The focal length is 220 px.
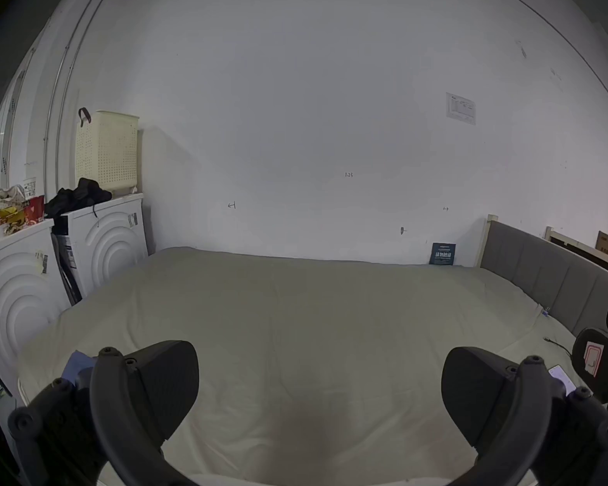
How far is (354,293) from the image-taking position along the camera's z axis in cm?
84.2

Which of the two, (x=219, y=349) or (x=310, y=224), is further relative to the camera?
(x=310, y=224)

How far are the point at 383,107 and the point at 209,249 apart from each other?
1.312 meters

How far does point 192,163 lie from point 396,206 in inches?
47.85

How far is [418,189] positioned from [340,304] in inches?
31.91

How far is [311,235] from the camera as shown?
48.42 inches

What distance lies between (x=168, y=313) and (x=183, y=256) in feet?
1.788

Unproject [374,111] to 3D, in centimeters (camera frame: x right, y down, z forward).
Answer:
(36.6, -71.5, 100.6)

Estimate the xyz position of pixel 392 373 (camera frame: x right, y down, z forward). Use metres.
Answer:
(0.213, 0.326, 0.454)

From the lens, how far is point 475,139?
973 mm

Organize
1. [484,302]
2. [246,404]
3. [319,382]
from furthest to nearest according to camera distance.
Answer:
[484,302] → [319,382] → [246,404]

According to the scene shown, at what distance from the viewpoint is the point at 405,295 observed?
817 mm

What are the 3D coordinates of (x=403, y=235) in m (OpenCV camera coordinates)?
(0.574, -0.047, 1.186)

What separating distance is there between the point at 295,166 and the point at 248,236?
18.83 inches

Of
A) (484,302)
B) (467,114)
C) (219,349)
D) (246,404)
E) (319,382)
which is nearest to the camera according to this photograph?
(246,404)

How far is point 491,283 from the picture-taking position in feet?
2.777

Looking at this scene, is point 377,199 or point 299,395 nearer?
point 299,395

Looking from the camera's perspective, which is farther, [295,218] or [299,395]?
[295,218]

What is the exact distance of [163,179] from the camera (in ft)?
3.939

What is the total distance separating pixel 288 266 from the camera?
42.74 inches

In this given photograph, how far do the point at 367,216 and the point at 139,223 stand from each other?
1373 mm

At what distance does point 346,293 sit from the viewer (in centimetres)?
84.0

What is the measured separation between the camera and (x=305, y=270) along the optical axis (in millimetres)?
1048
